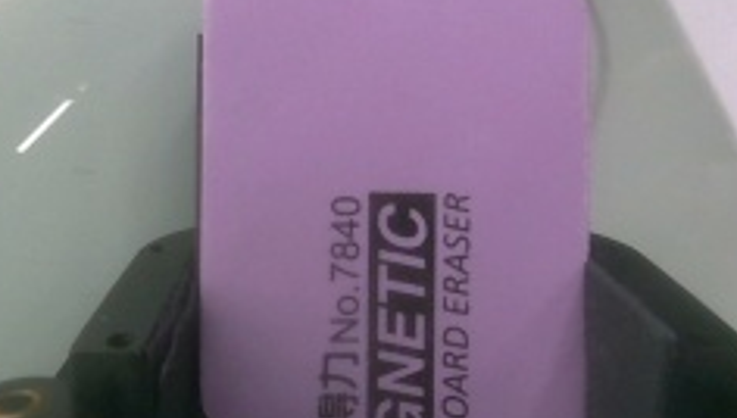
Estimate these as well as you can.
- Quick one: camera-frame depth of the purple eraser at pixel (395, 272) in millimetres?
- 84 mm
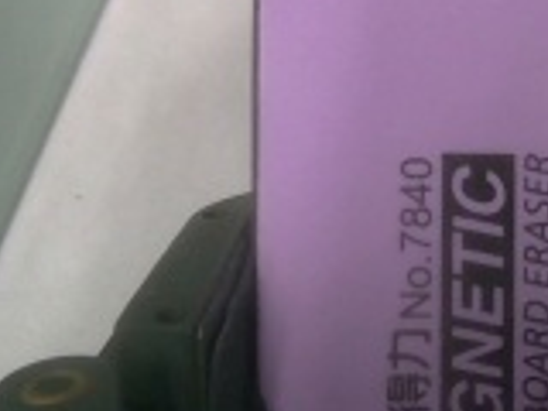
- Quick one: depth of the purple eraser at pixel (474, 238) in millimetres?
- 80 mm
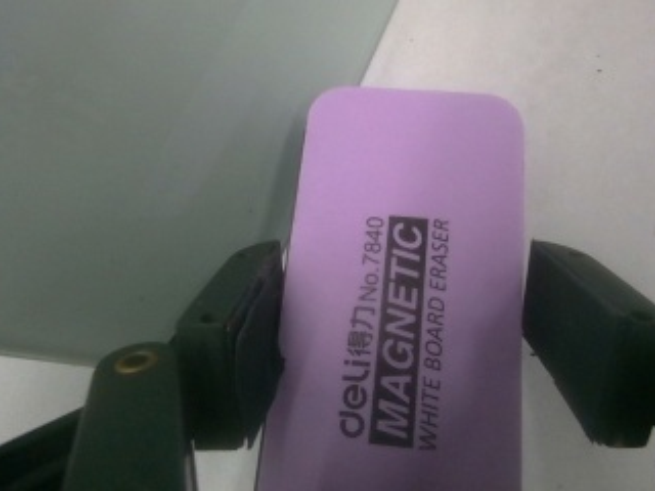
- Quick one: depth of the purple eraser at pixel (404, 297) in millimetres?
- 79 mm
